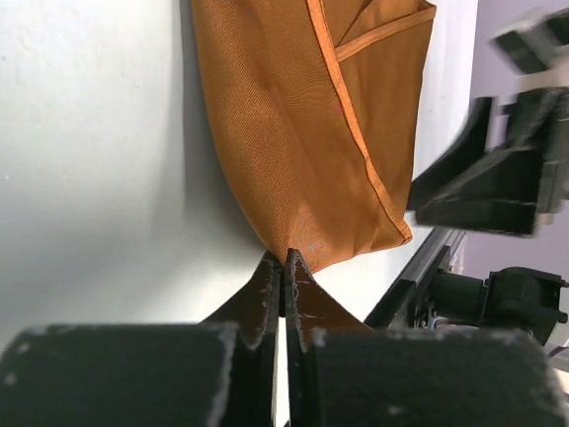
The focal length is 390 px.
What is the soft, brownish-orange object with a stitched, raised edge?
It is a piece of folded cloth, possibly a garment or a napkin.
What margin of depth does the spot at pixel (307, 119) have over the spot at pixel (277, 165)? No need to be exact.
roughly 4 cm
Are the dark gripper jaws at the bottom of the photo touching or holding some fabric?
Yes, they are.
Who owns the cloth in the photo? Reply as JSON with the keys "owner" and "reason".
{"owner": null, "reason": "The photo doesn't show who owns the cloth, so I can't tell."}
